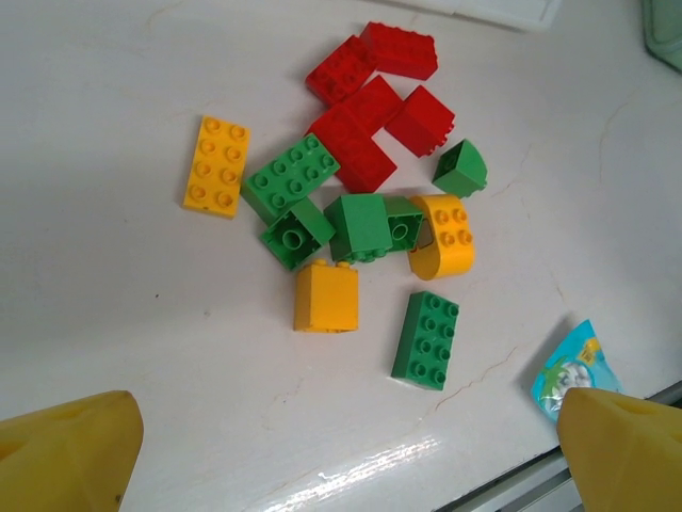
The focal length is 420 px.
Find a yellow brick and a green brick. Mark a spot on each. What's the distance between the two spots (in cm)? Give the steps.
Yellow brick: pixel (443, 253), depth: about 29.0 cm
Green brick: pixel (427, 335), depth: about 29.3 cm
Difference in the image plane: about 5.8 cm
Depth difference = 29.3 - 29.0 = 0.3 cm
Distance = sqrt(difference in the image plane^2 + depth difference^2) = sqrt(5.8^2 + 0.3^2) = 5.8 cm
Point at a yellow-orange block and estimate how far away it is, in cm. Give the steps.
Location: (327, 292)
Edges: (325, 332), (328, 266)
Span in the image = sqrt((328 - 325)^2 + (332 - 266)^2) = 66 px
Real span: about 4.0 cm
Distance from the camera = focal length * real span / span in the image = 420 * 4.0 / 66 = 25.5 cm
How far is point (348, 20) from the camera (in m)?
0.350
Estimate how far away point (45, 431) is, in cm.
7.2
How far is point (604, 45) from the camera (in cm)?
51.3
